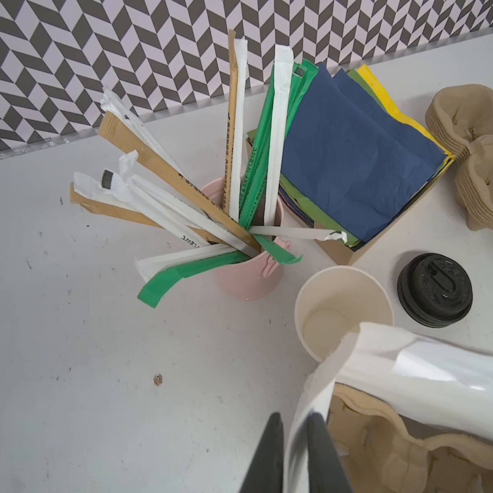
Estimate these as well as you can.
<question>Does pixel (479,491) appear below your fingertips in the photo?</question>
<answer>Yes.</answer>
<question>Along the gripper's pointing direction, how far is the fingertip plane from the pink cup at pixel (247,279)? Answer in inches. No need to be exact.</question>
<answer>8 inches.</answer>
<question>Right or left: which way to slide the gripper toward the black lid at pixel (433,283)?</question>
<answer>Right.</answer>
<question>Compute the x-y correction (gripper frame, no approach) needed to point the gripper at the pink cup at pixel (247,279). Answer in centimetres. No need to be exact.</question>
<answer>Left by 4 centimetres / down by 6 centimetres.</answer>
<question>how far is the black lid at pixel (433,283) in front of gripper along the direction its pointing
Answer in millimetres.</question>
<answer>234 millimetres.</answer>
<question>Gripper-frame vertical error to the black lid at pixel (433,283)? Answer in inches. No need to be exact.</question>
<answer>Down by 3 inches.</answer>
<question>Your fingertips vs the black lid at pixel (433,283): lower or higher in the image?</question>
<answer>Lower.</answer>
